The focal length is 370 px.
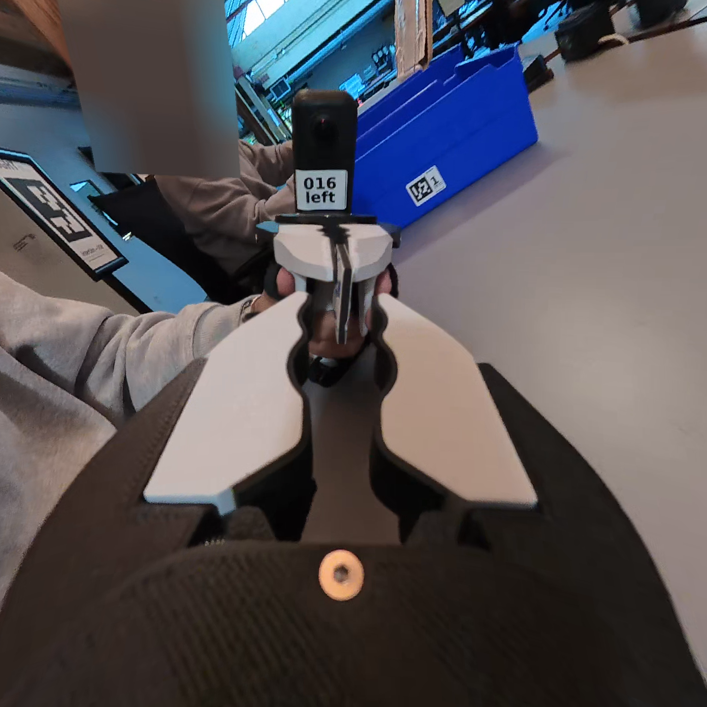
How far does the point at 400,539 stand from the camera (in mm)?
182

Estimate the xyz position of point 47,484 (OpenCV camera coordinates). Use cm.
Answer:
(-24.4, 10.0, 30.0)

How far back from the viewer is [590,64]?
0.492m

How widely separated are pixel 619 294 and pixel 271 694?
9.15 inches

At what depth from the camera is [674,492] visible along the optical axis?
13.6cm

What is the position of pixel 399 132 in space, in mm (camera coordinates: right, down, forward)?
(49, -243, 382)

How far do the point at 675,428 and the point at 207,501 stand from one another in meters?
0.168

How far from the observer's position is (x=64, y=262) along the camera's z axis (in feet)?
11.477

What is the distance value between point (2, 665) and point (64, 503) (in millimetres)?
21

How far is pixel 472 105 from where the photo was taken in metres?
0.372

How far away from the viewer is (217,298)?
1182 mm

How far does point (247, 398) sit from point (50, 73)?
6.327 metres

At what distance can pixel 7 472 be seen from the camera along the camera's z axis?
26.6cm

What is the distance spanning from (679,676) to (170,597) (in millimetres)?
64

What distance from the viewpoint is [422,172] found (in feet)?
1.355

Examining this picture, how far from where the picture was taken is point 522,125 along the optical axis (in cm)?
39.3

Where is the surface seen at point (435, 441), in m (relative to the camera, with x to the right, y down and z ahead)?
(0.016, 0.017, 0.077)
